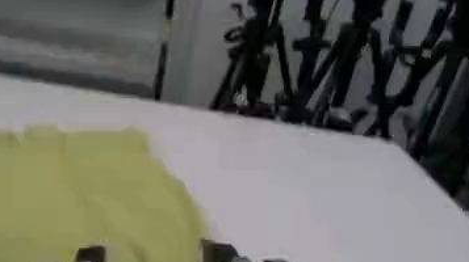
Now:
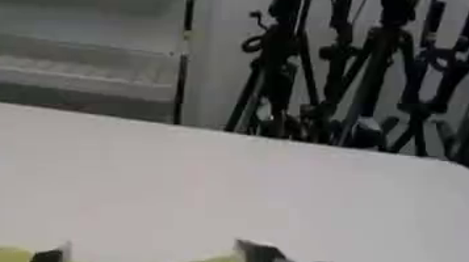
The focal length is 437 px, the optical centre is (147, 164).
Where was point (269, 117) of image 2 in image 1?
[245, 103]
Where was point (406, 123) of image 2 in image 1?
[374, 114]
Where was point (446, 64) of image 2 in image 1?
[413, 61]
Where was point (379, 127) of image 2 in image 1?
[348, 117]
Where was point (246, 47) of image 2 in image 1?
[228, 37]
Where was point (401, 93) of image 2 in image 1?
[370, 86]
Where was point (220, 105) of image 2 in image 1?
[201, 90]
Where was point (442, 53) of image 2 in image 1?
[409, 50]
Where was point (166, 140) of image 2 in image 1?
[137, 112]
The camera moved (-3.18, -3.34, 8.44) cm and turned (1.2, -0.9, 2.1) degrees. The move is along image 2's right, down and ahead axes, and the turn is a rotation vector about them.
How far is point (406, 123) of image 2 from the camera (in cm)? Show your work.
In image 1: (374, 114)
Lens distortion: small
Corrected for the turn = (374, 114) rotated by (-1.2, 0.9, -2.1) degrees = (380, 114)
Shift in x = 380 - 406 = -26 px
Pixels from centre = 380 - 147 = 233 px
Depth = (focal length * move right - pixels from centre * move ahead) / shift = (437 * (-3.18) - 233 * 8.44) / (-26) = (-1389.66 - 1966.52) / (-26) = -3356.18 / (-26) = 129.1 cm
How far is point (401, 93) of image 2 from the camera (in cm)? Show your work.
In image 1: (370, 86)
Lens distortion: small
Corrected for the turn = (370, 86) rotated by (-1.2, 0.9, -2.1) degrees = (375, 87)
Shift in x = 375 - 401 = -26 px
Pixels from centre = 375 - 147 = 228 px
Depth = (focal length * move right - pixels from centre * move ahead) / shift = (437 * (-3.18) - 228 * 8.44) / (-26) = (-1389.66 - 1924.32) / (-26) = -3313.98 / (-26) = 127.5 cm
